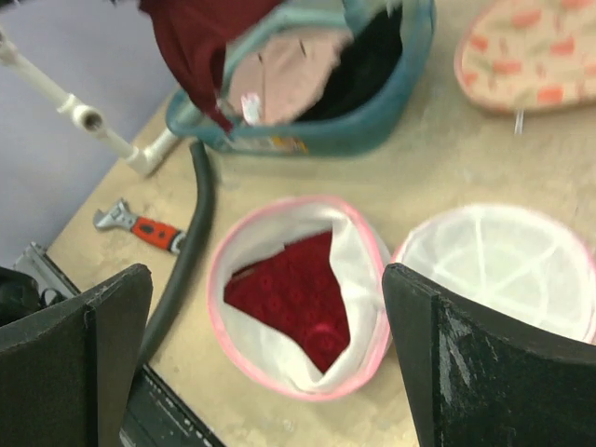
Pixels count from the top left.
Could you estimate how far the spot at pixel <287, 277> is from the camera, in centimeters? approx. 38.4 cm
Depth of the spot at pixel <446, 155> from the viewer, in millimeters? approx. 445 mm
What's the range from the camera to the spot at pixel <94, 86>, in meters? approx. 0.736 m
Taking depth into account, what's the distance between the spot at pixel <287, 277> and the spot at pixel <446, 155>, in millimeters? approx. 218 mm
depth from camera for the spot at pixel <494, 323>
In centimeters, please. approx. 9.2 cm
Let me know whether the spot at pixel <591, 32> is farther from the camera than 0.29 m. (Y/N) Y
